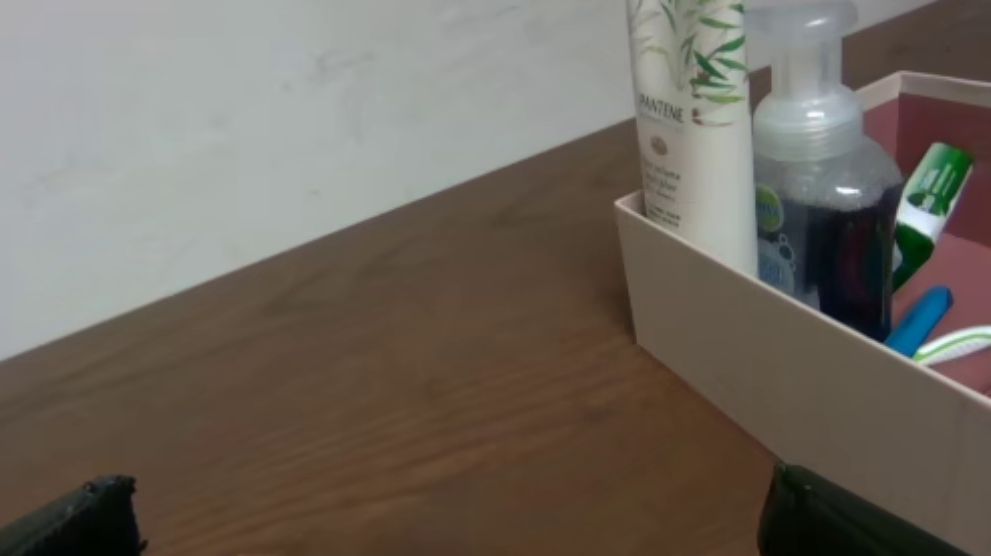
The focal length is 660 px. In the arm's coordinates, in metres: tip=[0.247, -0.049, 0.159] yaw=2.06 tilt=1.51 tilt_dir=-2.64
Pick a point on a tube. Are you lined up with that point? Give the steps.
Tube: pixel (687, 91)
Where the gripper would land if it went straight down: below the image
Error right in the image ≈ 0.100 m
Error up in the image ≈ 0.189 m
Image right, in the arm's axes = (cos(yaw), sin(yaw)) = (cos(2.06), sin(2.06)) = (-0.470, 0.883)
Image up, in the arm's axes = (-sin(yaw), cos(yaw)) = (-0.883, -0.470)
Move = error right × image right + error up × image up = 0.100 × (-0.470, 0.883) + 0.189 × (-0.883, -0.470) = (-0.214, -0.001) m
New position = tip + move = (0.247, -0.049) + (-0.214, -0.001) = (0.033, -0.050) m
Distance to move = √((-0.214)² + (-0.001)²) = 0.214 m
Lined up (within 0.02 m)? 0.214 ≥ 0.02, so no
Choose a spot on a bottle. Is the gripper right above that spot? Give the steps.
Bottle: pixel (818, 172)
Where the gripper would land if it went straight down: below the image
Error right in the image ≈ 0.151 m
Error up in the image ≈ 0.189 m
Image right, in the arm's axes = (cos(yaw), sin(yaw)) = (cos(2.06), sin(2.06)) = (-0.470, 0.883)
Image up, in the arm's axes = (-sin(yaw), cos(yaw)) = (-0.883, -0.470)
Move = error right × image right + error up × image up = 0.151 × (-0.470, 0.883) + 0.189 × (-0.883, -0.470) = (-0.238, 0.045) m
New position = tip + move = (0.247, -0.049) + (-0.238, 0.045) = (0.009, -0.004) m
Distance to move = √((-0.238)² + 0.045²) = 0.242 m
Lined up (within 0.02 m)? 0.242 ≥ 0.02, so no
